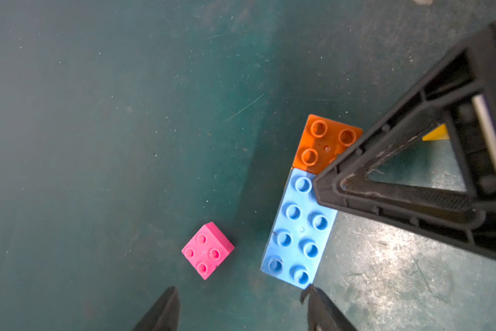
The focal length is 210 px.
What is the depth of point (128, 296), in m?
0.21
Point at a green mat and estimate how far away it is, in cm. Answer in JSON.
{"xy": [76, 130], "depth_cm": 23.2}
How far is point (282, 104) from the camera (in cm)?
18.4
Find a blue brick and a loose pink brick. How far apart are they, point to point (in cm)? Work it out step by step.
Blue brick: pixel (299, 236), depth ~ 12.5 cm
Loose pink brick: pixel (207, 250), depth ~ 17.5 cm
Gap in the image plane ~ 6.7 cm
Depth gap = 17.5 - 12.5 = 5.0 cm
Total distance = sqrt(gap in the image plane**2 + depth gap**2) = sqrt(6.7**2 + 5.0**2) = 8.4 cm
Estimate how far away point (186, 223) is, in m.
0.20
